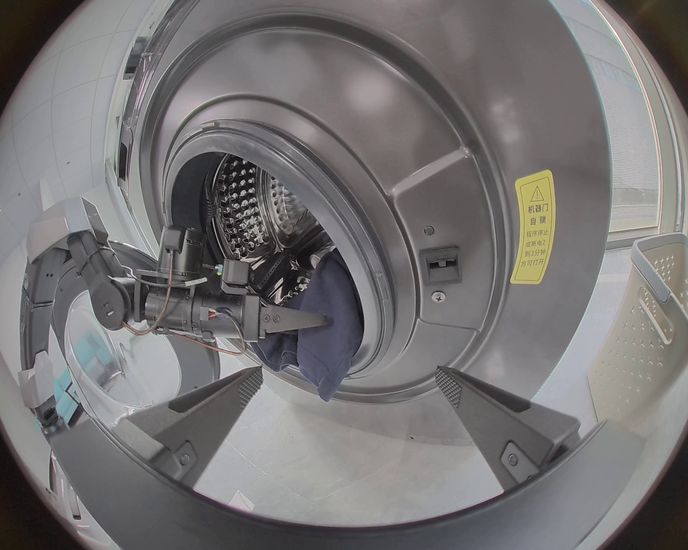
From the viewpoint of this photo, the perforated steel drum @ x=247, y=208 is 44.9 centimeters away.
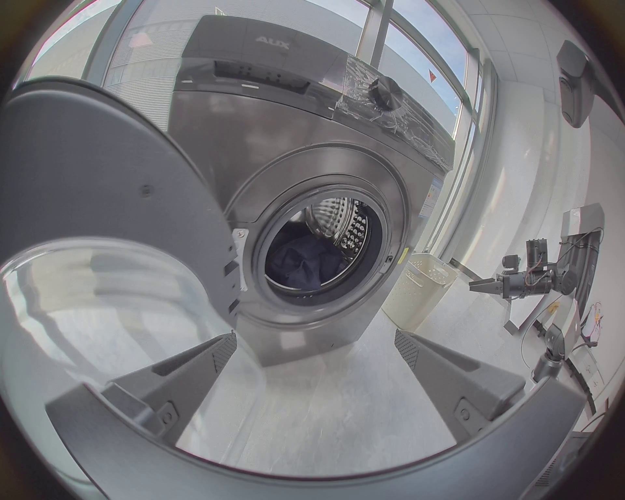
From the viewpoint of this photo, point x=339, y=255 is 56.9 centimeters away.
